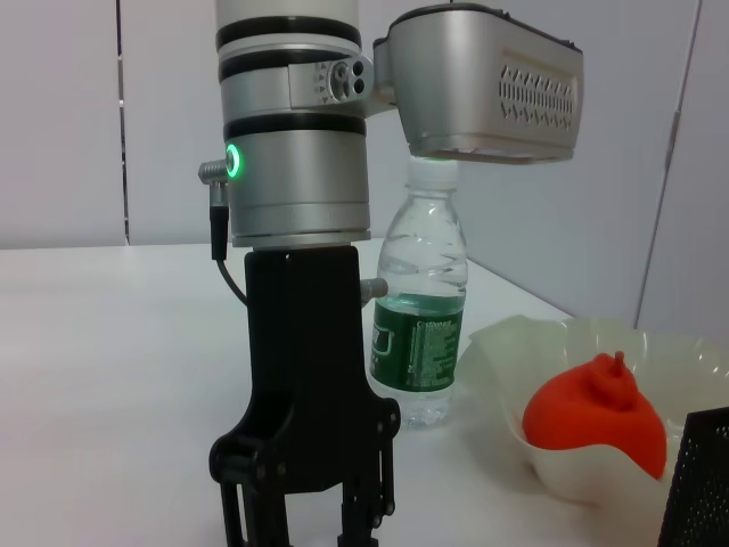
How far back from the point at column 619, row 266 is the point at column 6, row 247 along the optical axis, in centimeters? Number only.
15.3
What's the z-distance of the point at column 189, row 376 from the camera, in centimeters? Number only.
51.0
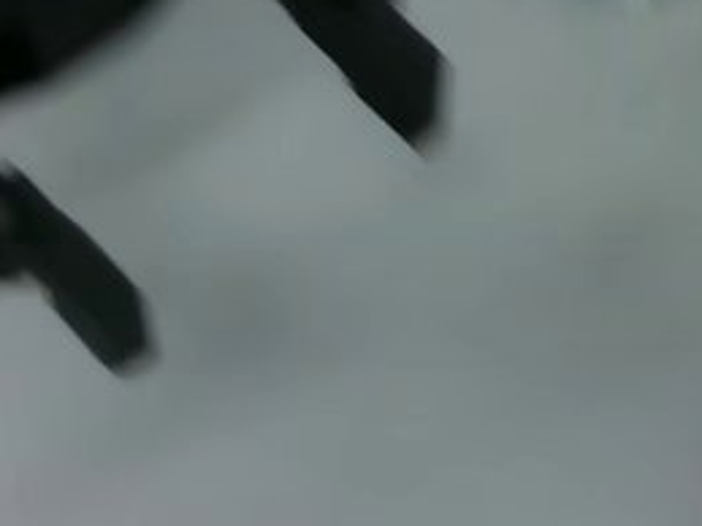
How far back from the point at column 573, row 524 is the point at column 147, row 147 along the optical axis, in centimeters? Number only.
8.9
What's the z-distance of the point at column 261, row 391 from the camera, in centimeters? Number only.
36.3
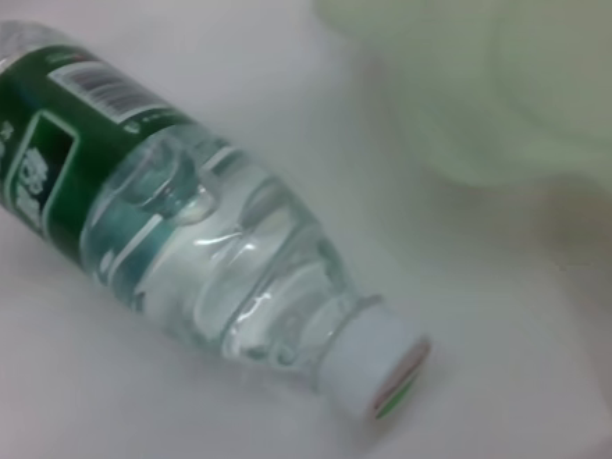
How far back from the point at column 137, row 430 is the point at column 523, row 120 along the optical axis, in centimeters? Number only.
4.3
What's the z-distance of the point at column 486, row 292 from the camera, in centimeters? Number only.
27.2
